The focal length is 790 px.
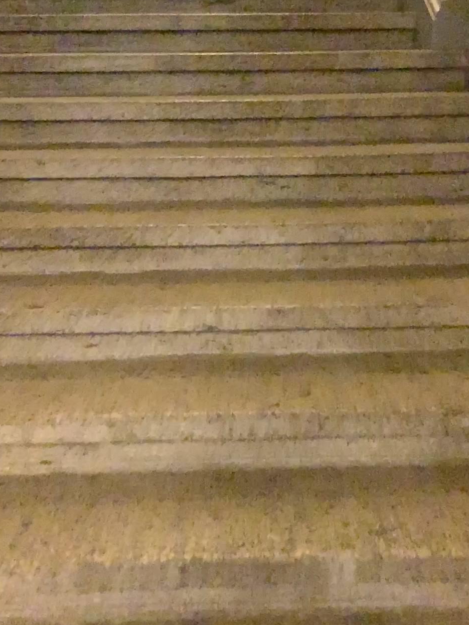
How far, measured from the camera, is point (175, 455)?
1.84m

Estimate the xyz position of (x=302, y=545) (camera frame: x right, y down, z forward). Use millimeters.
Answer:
(140, 476, 1602)

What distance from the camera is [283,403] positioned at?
1.89 metres

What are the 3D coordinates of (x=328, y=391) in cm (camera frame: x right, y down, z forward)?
(23, 19, 192)

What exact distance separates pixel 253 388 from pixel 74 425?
1.45 feet

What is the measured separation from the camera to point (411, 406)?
1.87 meters

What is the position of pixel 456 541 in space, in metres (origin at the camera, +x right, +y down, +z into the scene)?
(0.46, 0.47, 1.60)

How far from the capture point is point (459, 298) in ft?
7.03

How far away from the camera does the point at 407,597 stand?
1.59 m

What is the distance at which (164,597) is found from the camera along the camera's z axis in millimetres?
1573

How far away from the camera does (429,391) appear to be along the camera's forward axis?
1896 mm

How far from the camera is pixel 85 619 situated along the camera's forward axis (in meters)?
1.59

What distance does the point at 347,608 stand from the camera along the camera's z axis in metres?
1.59

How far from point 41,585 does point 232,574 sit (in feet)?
1.24
